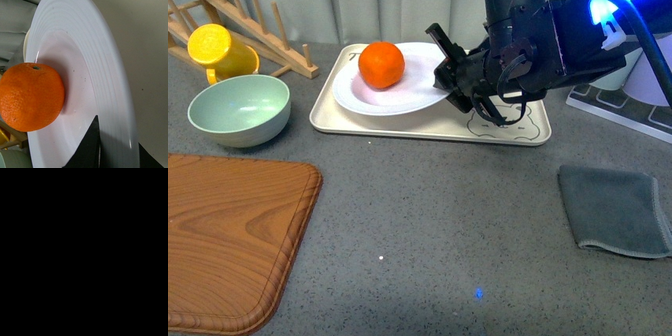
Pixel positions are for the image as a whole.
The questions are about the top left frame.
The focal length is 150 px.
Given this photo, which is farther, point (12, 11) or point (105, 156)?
point (12, 11)

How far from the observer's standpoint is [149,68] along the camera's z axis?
10.6cm

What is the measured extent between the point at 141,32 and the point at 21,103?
0.376 feet

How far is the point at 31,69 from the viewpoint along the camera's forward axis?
0.15 meters

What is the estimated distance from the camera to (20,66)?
15.0 centimetres

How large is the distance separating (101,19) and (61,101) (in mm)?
110

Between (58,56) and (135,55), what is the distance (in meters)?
0.09

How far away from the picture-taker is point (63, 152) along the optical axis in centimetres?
18.6

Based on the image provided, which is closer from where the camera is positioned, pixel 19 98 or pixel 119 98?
pixel 119 98

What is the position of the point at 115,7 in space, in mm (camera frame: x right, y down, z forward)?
(26, -64, 123)

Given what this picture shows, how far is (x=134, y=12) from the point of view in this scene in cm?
11.2

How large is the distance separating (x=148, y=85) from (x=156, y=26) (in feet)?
0.14

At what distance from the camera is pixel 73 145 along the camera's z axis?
173 mm

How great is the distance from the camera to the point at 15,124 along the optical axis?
140 mm

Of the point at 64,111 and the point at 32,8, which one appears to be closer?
the point at 64,111

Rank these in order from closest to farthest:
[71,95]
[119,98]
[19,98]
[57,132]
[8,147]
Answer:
[119,98] → [19,98] → [71,95] → [57,132] → [8,147]

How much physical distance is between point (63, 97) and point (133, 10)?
0.11 meters

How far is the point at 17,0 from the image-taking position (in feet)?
0.79

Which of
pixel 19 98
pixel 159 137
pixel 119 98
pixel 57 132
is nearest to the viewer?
pixel 119 98

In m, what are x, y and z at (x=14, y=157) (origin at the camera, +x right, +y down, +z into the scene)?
(-0.133, 0.141, 0.287)

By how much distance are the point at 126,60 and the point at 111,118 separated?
0.07m

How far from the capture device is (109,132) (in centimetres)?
7.1

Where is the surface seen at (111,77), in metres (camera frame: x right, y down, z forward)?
(0.012, -0.003, 0.066)
